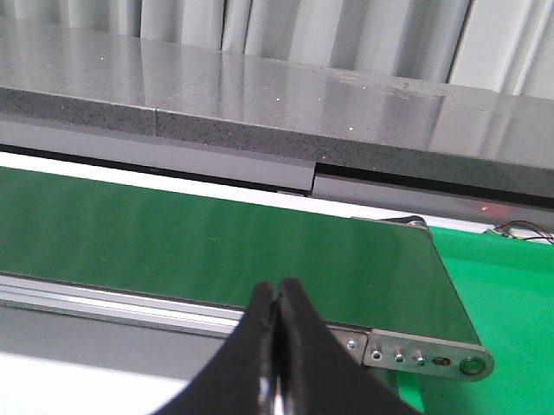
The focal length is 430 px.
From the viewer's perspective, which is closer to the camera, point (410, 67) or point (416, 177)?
point (416, 177)

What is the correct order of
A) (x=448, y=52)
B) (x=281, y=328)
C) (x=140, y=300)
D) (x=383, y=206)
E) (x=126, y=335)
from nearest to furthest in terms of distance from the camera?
(x=281, y=328)
(x=140, y=300)
(x=126, y=335)
(x=383, y=206)
(x=448, y=52)

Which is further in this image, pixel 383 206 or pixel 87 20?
pixel 87 20

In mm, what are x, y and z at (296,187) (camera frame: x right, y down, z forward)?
(32, -15, 610)

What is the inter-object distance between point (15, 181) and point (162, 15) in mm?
845

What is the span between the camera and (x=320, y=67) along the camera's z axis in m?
1.048

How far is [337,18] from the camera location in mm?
1038

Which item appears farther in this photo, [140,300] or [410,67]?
[410,67]

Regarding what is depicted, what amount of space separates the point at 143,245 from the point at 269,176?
0.979 feet

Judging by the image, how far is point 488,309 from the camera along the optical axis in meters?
0.426

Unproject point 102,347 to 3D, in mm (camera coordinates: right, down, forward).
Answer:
(-129, 112, 322)

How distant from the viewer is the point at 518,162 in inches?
22.35

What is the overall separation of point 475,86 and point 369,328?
3.306 feet

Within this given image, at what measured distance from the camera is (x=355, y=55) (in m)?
1.129

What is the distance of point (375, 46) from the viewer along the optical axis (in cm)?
109.4

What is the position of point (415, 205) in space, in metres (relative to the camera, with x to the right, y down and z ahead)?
(0.201, 0.011, 0.610)

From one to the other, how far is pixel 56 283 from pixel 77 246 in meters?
0.040

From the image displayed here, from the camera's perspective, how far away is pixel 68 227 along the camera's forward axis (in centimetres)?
33.9

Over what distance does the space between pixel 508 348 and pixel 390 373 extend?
15.0cm

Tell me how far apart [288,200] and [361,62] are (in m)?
0.679

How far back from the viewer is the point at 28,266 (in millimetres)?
290

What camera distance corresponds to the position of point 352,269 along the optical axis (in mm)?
338

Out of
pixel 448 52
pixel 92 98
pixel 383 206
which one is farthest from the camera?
pixel 448 52
